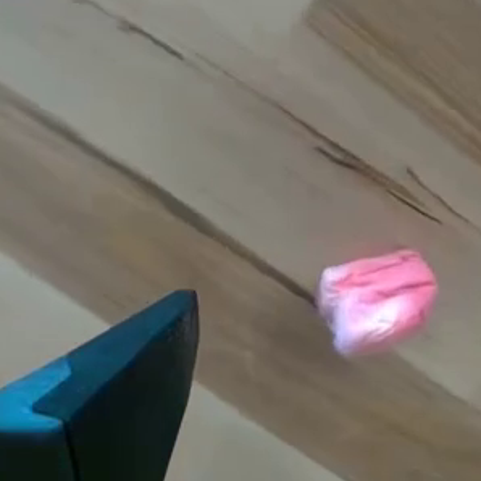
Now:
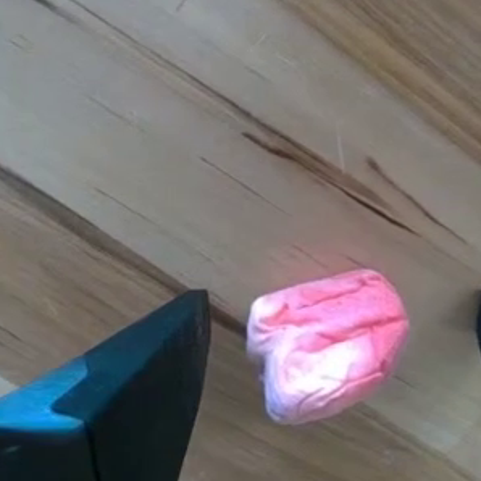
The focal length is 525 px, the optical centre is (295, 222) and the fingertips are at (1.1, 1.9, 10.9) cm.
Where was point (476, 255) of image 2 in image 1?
out of view
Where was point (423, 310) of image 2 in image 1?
[448, 282]
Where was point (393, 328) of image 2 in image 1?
[428, 289]
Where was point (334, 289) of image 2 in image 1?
[384, 263]
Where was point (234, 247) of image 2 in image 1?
[308, 232]
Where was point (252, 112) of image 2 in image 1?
[322, 132]
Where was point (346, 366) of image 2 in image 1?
[395, 313]
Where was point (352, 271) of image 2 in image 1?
[397, 251]
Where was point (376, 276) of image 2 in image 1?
[414, 254]
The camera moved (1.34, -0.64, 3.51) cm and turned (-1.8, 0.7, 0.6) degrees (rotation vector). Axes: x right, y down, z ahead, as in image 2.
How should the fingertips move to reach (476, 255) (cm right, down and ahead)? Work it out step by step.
In image 1: out of view, so can't triangulate
Estimated depth ≈ 10.4 cm
Right of the camera = (x - centre x) · depth / focal length = (476 - 295) · 10.4 / 525 = 3.6 cm
Down from the camera = (y - centre y) · depth / focal length = (255 - 222) · 10.4 / 525 = 0.7 cm
Offset = (right, down, depth) - fingertips = (3.6, 0.7, 10.4) - (1.1, 1.9, 10.9) = (2.5, -1.2, -0.5) cm
Between the fingers? maybe
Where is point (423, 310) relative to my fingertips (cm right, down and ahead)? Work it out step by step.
In image 1: (448, 282)
Lens distortion: small
Corrected for the turn = (448, 282) rotated by (1.8, -0.7, -0.6) degrees = (441, 264)
Parallax in y = 264 - 310 = -46 px
Pixels from centre = 264 - 222 = 42 px
Depth = (focal length · move down - pixels from centre · move ahead) / parallax = (525 · (-0.64) - 42 · 3.51) / (-46) = (-336 - 147.42) / (-46) = -483.42 / (-46) = 10.5 cm
Right of the camera = (x - centre x) · depth / focal length = (423 - 295) · 10.5 / 525 = 2.6 cm
Down from the camera = (y - centre y) · depth / focal length = (310 - 222) · 10.5 / 525 = 1.8 cm
Offset = (right, down, depth) - fingertips = (2.6, 1.8, 10.5) - (1.1, 1.9, 10.9) = (1.5, -0.1, -0.4) cm
Between the fingers? yes
